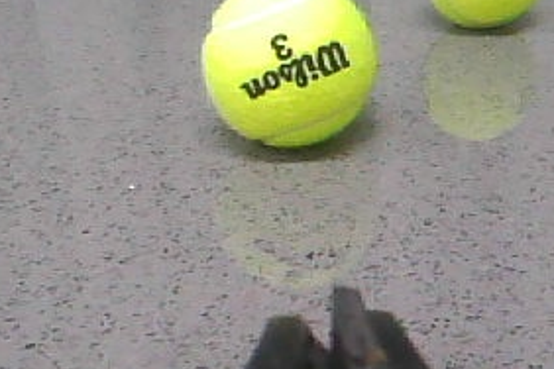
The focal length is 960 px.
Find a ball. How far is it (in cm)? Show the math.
Pixel: (291, 55)
Edge pixels: (209, 32), (370, 90)
Span in pixels = √((370 − 209)² + (90 − 32)²) = 171 px
Actual span ≈ 6.8 cm
Depth = focal length × actual span ÷ span in pixels = 960 × 6.8 ÷ 171 = 38.2 cm
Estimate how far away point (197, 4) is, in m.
0.624
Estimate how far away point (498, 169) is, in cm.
37.2
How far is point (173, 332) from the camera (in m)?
0.281
